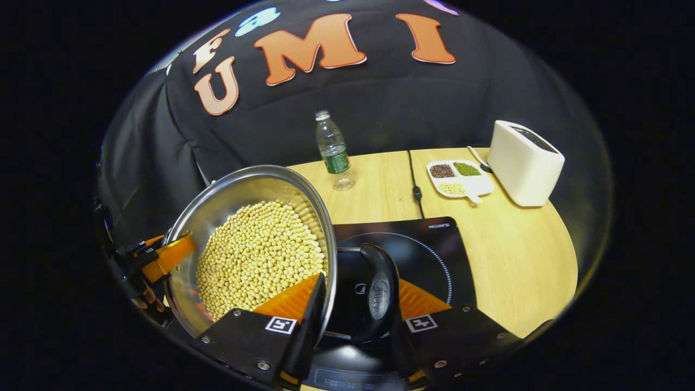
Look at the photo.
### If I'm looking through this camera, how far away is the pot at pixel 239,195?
9.2in

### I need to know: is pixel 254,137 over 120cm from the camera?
no

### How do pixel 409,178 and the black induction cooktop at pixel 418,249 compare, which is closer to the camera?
the black induction cooktop at pixel 418,249

